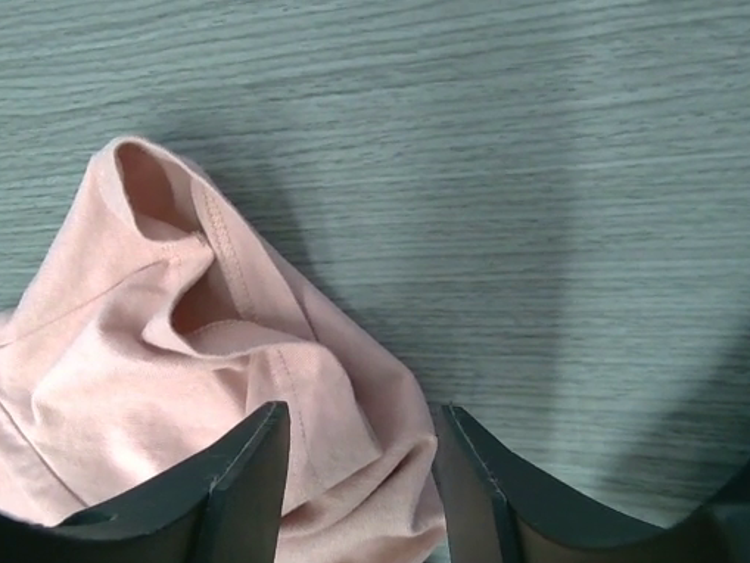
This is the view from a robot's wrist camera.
Prompt: Right or left: which way to slide the gripper toward the fabric @ [161, 320]?
Response: left

Prompt: How far ahead along the tool axis is the fabric @ [161, 320] from the TCP (mm)? Leave out the unit.
Response: 39

